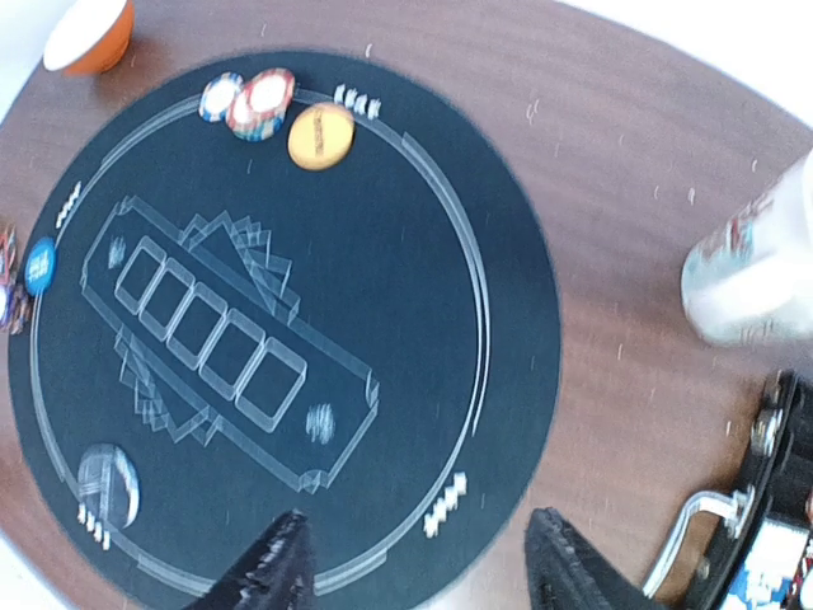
Would the hand remain short of the mug near (746, 282) following a 5 centimetres forward move along its axis? (yes/no)
Answer: yes
lateral offset of the mug near (746, 282) from the gripper fingers? No need to be exact. Tell me briefly.
Answer: Approximately 17 centimetres right.
